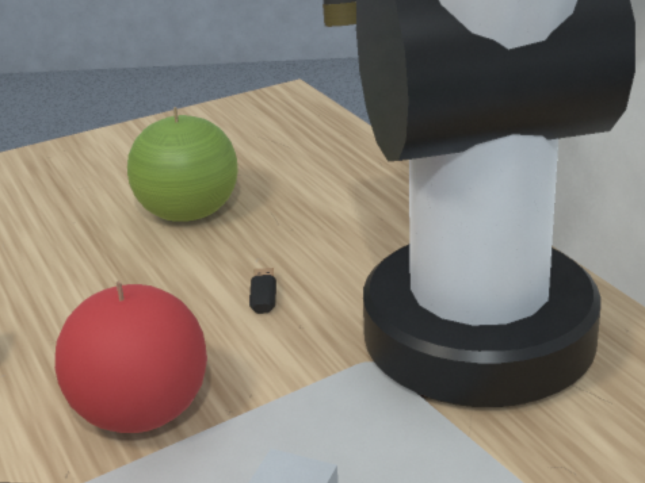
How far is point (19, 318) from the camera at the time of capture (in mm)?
624

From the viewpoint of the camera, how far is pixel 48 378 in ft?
1.874

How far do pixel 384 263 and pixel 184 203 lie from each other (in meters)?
0.163

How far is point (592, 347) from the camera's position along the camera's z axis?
0.545 meters

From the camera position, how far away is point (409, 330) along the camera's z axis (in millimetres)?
531

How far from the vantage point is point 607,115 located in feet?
1.574

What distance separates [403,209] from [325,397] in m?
0.211

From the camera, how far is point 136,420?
499mm

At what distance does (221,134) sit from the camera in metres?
0.701

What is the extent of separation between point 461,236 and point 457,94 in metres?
0.086

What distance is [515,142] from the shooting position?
482 millimetres

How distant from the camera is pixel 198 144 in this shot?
681mm

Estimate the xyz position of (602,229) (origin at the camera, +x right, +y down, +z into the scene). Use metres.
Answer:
(0.270, -0.012, 1.012)

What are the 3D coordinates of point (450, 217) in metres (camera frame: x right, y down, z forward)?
(0.062, -0.012, 0.507)

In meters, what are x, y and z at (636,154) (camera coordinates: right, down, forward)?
(0.281, -0.078, 0.939)
